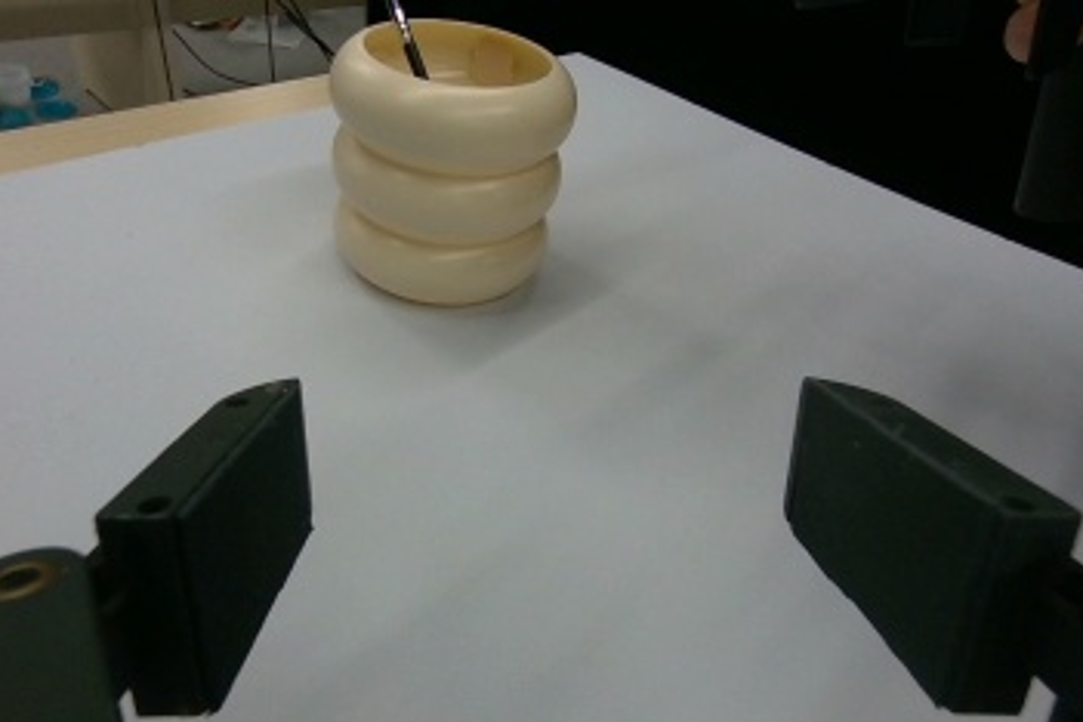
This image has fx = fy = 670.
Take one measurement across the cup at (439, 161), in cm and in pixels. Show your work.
Physical size ≈ 9.6 cm
Edge pixels: (334, 161), (560, 161)
Apparent size = 560 - 334 = 226 px
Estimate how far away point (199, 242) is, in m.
0.323
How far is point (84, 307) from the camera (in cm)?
27.8
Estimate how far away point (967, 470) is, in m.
0.072
